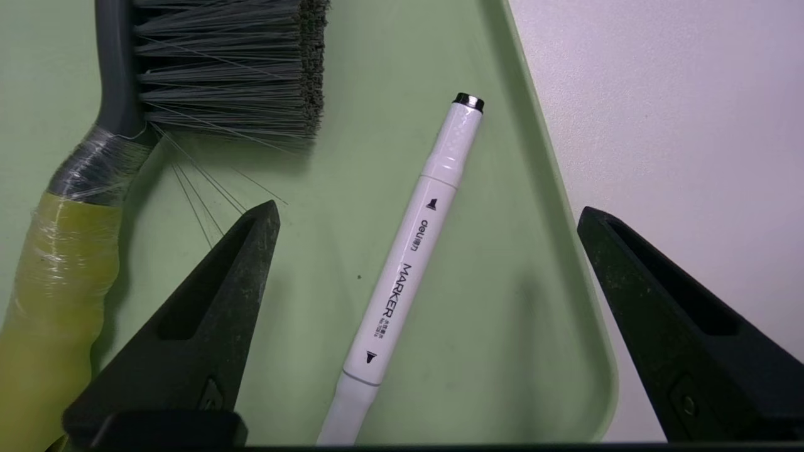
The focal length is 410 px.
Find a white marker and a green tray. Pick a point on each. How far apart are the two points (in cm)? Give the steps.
White marker: pixel (372, 346), depth ≈ 14.9 cm
Green tray: pixel (500, 377), depth ≈ 16.2 cm
Offset in the image plane ≈ 5.3 cm
Depth offset = 16.2 - 14.9 = 1.3 cm
Distance = sqrt(offset in the image plane^2 + depth offset^2) = sqrt(5.3^2 + 1.3^2) = 5.5 cm
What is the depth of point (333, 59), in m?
0.171
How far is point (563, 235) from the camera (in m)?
0.163
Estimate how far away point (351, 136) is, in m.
0.169
